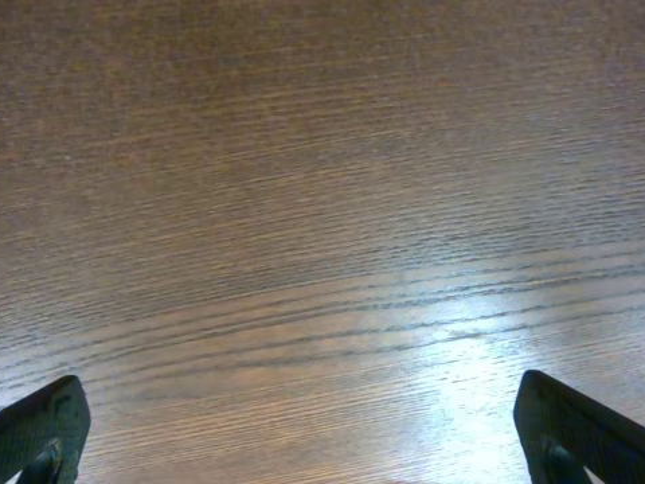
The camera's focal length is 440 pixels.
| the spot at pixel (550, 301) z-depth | 0.196 m |
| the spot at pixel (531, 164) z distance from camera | 0.171 m |
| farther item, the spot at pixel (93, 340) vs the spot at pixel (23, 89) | the spot at pixel (93, 340) |
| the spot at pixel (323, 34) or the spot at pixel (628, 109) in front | the spot at pixel (323, 34) |
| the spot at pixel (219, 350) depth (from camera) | 0.175 m |
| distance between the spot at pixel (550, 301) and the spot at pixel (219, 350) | 0.144 m |
